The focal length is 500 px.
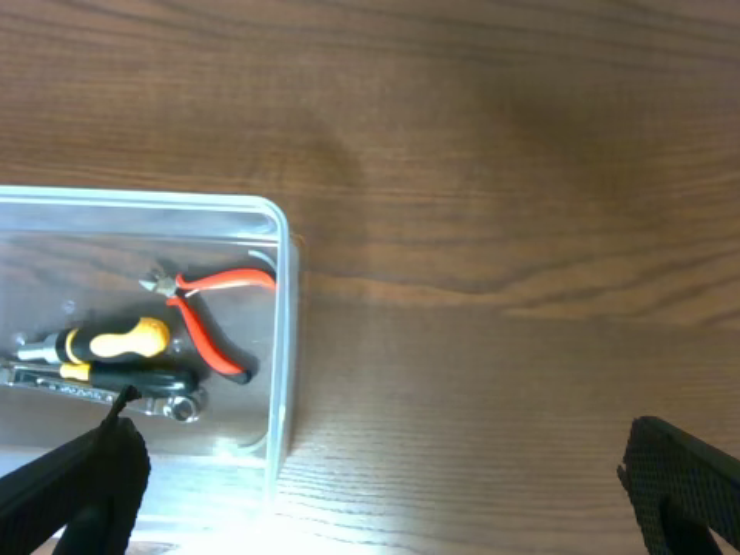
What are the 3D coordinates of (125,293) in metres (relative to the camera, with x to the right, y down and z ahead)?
(-0.181, 0.012, 0.374)

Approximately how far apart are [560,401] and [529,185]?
15.8 cm

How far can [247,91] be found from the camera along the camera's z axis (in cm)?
38.5

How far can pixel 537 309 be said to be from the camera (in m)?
0.359

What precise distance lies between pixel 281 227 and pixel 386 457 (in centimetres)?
18.4

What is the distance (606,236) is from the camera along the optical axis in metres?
0.361

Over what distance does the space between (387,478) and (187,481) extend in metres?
0.144

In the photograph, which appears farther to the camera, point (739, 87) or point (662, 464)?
point (739, 87)

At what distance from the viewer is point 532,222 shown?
0.365 metres

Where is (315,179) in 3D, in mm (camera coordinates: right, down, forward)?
(-41, -73, 376)

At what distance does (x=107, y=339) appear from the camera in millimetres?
347

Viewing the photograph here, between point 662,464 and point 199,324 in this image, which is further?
point 199,324

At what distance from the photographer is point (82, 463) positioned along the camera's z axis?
77 millimetres

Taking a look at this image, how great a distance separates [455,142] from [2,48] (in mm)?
365

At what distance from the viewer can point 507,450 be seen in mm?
352

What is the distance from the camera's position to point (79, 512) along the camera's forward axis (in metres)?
0.077
